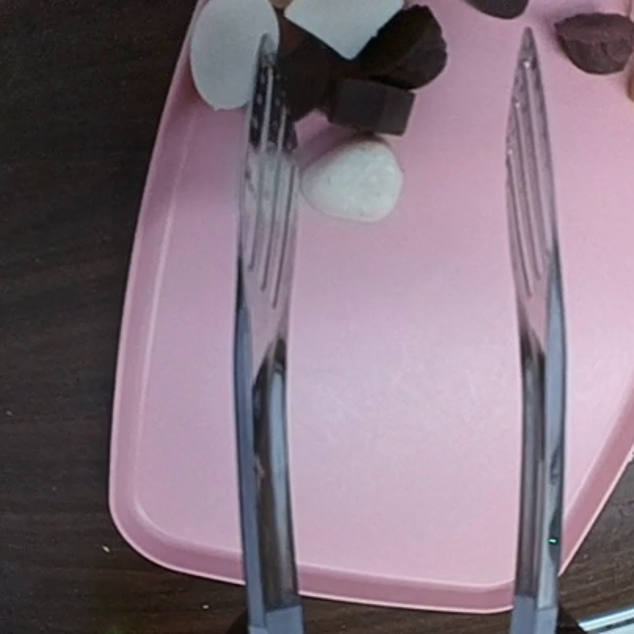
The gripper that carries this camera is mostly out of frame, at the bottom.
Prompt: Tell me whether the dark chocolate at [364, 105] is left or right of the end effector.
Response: Left

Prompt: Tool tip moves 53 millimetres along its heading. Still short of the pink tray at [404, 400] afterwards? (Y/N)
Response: Y

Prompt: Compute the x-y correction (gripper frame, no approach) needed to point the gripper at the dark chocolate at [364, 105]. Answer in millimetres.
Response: Left: 12 millimetres, then up: 93 millimetres

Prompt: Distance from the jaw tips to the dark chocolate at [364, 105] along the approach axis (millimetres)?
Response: Approx. 102 millimetres

